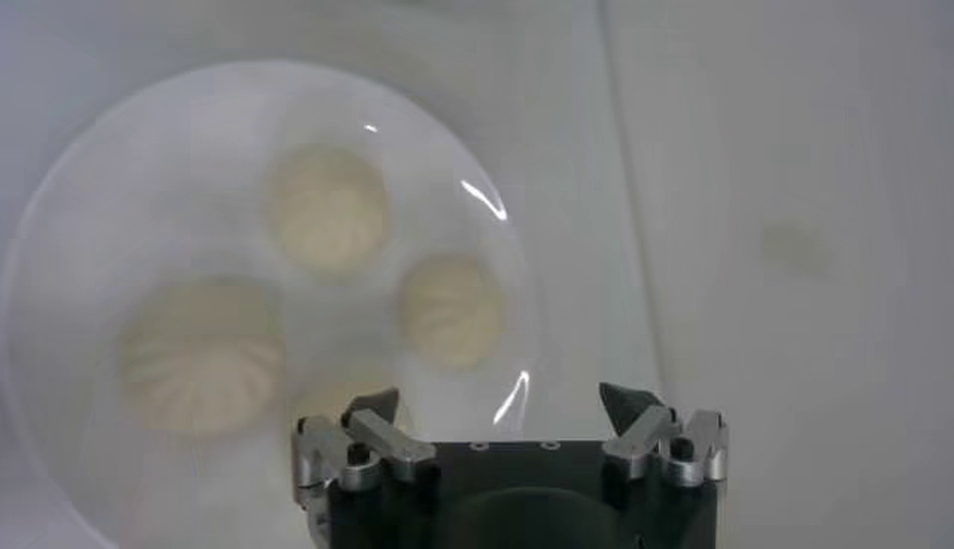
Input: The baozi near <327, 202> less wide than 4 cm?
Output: no
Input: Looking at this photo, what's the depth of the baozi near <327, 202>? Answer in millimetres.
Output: 327 mm
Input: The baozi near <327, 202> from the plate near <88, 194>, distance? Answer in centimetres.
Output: 12.7 cm
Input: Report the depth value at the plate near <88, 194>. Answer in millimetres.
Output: 239 mm
